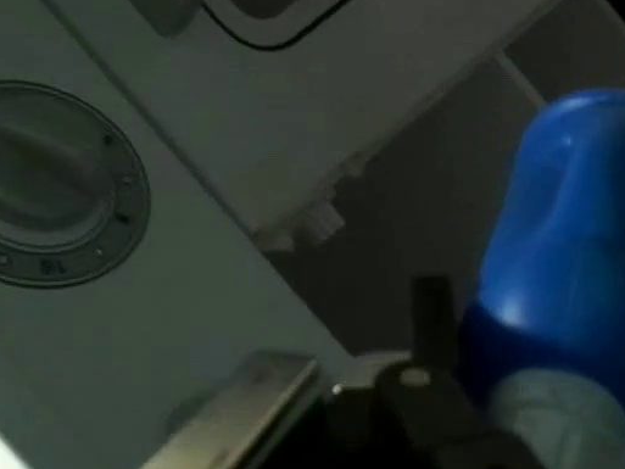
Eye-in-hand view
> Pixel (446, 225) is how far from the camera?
43.9 cm
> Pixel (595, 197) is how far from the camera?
15.3 cm
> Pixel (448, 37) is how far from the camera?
36.1 cm
